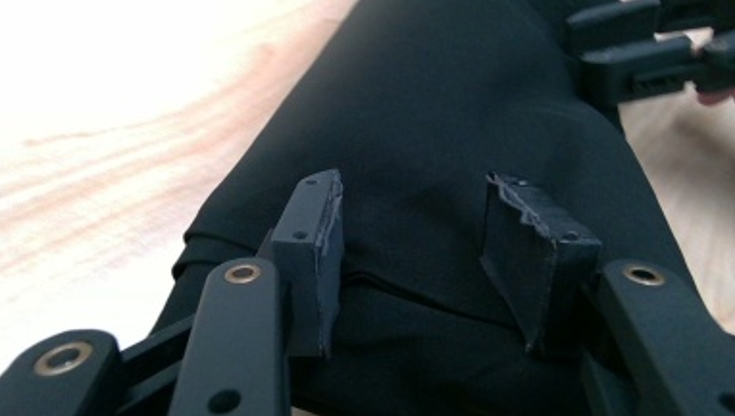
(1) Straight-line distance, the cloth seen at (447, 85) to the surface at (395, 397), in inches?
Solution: ~5.6 inches
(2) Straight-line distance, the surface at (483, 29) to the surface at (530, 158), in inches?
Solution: ~3.2 inches
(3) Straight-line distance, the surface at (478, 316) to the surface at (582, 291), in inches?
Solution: ~1.8 inches
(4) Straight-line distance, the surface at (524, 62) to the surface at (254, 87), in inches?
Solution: ~5.4 inches
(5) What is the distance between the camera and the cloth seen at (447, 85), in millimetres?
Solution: ~198 millimetres
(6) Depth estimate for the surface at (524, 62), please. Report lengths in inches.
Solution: ~8.4 inches
